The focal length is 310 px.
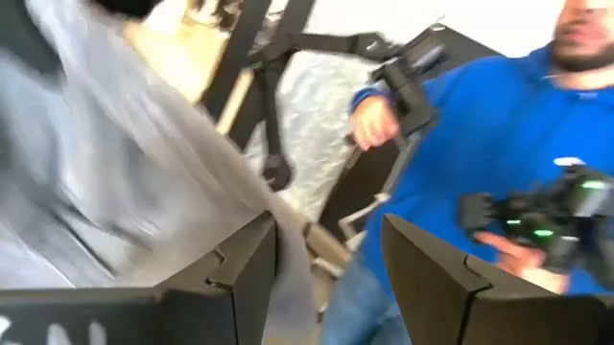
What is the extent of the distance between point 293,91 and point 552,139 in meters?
2.260

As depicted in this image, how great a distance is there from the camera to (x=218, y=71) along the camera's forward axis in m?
0.474

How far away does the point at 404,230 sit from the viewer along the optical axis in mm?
90

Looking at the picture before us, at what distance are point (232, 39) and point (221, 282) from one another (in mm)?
463

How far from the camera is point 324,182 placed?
2.618 meters

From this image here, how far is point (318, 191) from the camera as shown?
2659 mm

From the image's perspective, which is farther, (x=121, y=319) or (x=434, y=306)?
(x=434, y=306)

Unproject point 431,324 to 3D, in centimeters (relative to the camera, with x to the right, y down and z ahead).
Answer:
(2.9, 3.6, 7.4)

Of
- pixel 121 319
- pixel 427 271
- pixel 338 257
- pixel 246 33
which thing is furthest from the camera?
pixel 338 257

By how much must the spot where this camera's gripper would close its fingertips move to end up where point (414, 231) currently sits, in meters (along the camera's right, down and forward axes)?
(0.020, -0.003, -0.020)

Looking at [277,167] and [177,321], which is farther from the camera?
[277,167]

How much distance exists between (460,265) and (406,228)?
24mm

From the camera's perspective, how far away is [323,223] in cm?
266.5

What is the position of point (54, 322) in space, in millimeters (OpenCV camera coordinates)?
(-28, 16, 33)

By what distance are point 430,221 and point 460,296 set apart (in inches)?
29.45

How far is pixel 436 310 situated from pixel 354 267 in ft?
2.944

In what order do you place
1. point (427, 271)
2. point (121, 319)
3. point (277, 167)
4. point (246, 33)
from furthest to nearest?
point (277, 167)
point (246, 33)
point (427, 271)
point (121, 319)

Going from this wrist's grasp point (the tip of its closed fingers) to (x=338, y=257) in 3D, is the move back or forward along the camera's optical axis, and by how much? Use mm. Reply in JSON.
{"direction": "forward", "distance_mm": 2330}

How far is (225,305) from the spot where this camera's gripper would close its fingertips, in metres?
0.059

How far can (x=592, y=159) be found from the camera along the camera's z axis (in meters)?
0.575

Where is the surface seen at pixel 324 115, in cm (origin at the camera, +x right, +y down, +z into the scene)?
(12.7, -49.2, 255.7)

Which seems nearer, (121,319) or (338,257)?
(121,319)

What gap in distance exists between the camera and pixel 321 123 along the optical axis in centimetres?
257.8

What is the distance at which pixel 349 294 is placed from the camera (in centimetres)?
92.3

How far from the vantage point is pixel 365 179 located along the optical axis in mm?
2370

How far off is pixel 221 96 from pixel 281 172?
31.4cm

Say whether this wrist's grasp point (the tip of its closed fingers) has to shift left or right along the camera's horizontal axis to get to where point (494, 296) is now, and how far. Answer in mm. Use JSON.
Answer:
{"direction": "right", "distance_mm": 24}
